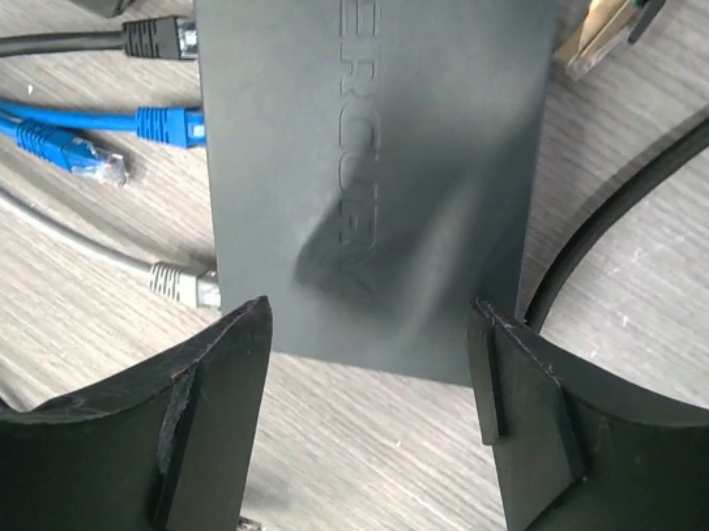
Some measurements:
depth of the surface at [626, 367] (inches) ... 7
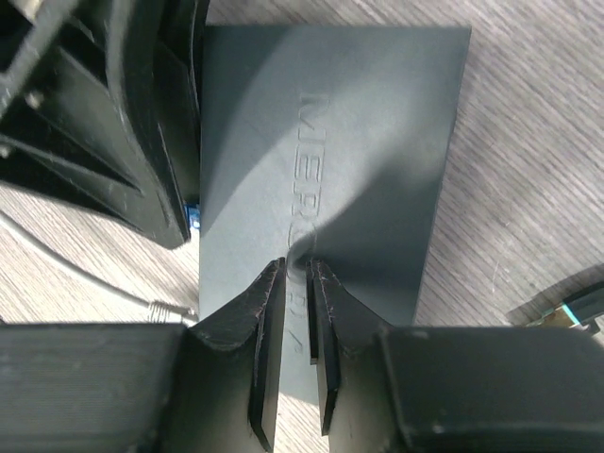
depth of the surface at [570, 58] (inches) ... 5
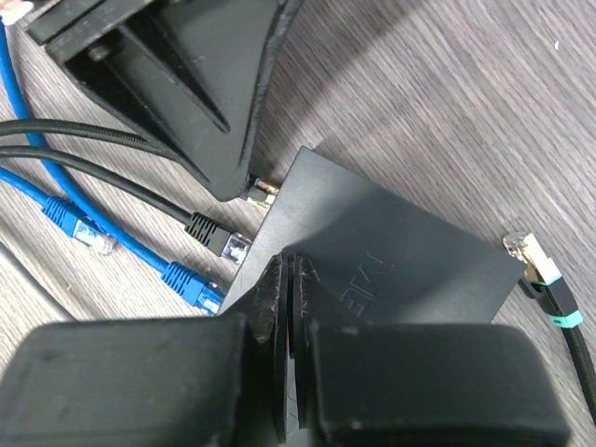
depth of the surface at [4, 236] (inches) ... 8
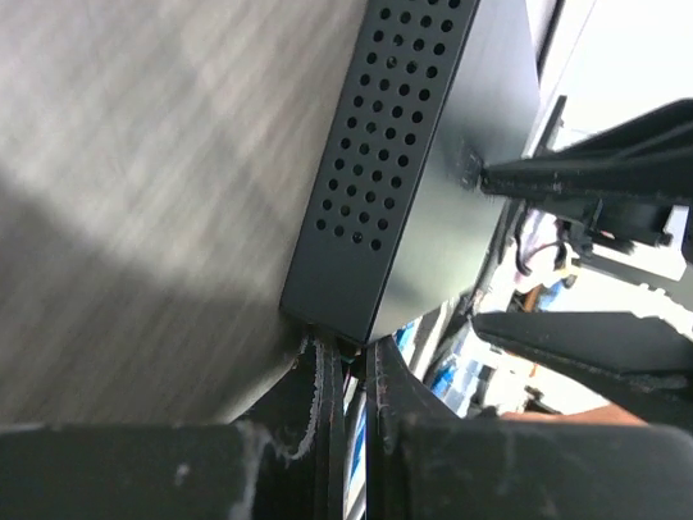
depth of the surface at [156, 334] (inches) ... 3
